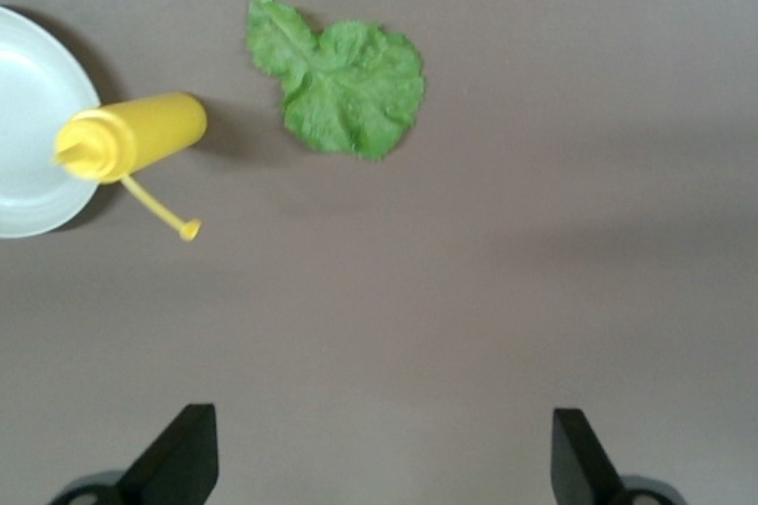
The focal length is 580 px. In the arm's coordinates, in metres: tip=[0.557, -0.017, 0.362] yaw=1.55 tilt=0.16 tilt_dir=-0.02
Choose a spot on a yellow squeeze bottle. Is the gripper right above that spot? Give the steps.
Yellow squeeze bottle: at (108, 142)
Spot straight below the gripper: (410, 170)
Error right in the picture ~ -0.184 m
Error up in the picture ~ 0.049 m
Picture right, in the arm's axes = (cos(yaw), sin(yaw)) = (cos(1.55), sin(1.55)) = (0.021, 1.000)
Picture up, in the arm's axes = (-sin(yaw), cos(yaw)) = (-1.000, 0.021)
Move = error right * picture right + error up * picture up = -0.184 * (0.021, 1.000) + 0.049 * (-1.000, 0.021) = (-0.053, -0.183) m
Goal = tip + move = (0.557, -0.017) + (-0.053, -0.183) = (0.504, -0.200) m
Distance to move = sqrt((-0.053)**2 + (-0.183)**2) = 0.191 m
Lined up (within 0.02 m)? 0.191 >= 0.02, so no
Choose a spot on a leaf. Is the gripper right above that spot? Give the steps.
Leaf: at (353, 83)
Spot straight below the gripper: (410, 170)
Error right in the picture ~ -0.047 m
Error up in the picture ~ 0.076 m
Picture right, in the arm's axes = (cos(yaw), sin(yaw)) = (cos(1.55), sin(1.55)) = (0.021, 1.000)
Picture up, in the arm's axes = (-sin(yaw), cos(yaw)) = (-1.000, 0.021)
Move = error right * picture right + error up * picture up = -0.047 * (0.021, 1.000) + 0.076 * (-1.000, 0.021) = (-0.077, -0.045) m
Goal = tip + move = (0.557, -0.017) + (-0.077, -0.045) = (0.480, -0.062) m
Distance to move = sqrt((-0.077)**2 + (-0.045)**2) = 0.089 m
Lined up (within 0.02 m)? 0.089 >= 0.02, so no
